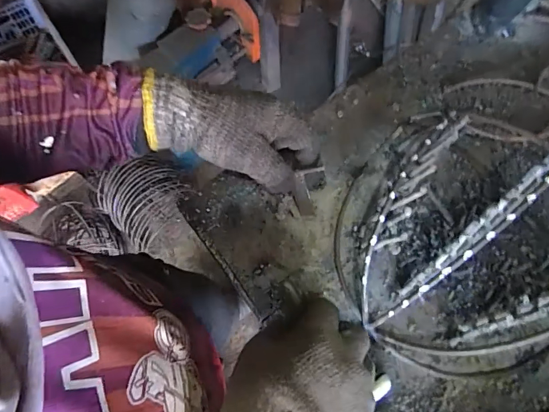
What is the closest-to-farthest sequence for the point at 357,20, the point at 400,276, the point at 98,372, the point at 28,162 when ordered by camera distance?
1. the point at 98,372
2. the point at 28,162
3. the point at 400,276
4. the point at 357,20

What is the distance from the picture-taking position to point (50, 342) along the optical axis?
21.5 centimetres

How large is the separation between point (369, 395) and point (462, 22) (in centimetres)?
44.0

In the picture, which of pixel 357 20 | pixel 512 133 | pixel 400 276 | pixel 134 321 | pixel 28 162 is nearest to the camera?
pixel 134 321

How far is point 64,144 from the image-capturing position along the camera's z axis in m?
0.32

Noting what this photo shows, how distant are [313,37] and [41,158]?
1382mm

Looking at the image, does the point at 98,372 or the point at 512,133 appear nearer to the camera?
the point at 98,372

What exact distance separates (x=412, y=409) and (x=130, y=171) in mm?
1095

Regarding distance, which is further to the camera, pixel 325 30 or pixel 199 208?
pixel 325 30

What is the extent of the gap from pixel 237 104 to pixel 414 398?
0.954ft

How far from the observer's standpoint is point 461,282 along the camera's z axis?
37.5 cm

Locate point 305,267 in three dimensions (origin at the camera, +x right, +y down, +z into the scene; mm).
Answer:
(30, 58, 380)

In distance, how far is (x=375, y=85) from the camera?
1.467 feet

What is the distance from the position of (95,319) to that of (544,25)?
0.57 m

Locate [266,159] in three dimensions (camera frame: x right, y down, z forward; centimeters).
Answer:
(-0.7, -4.0, 34.1)

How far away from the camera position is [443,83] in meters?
0.45

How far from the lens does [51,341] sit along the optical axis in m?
0.21

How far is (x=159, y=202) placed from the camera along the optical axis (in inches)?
48.19

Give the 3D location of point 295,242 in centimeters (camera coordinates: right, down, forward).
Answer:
(2.0, 3.5, 38.9)

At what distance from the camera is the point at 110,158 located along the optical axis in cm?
35.4

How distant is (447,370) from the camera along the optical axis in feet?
1.16

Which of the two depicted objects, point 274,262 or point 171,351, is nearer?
point 171,351

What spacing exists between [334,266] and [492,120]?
0.24 m
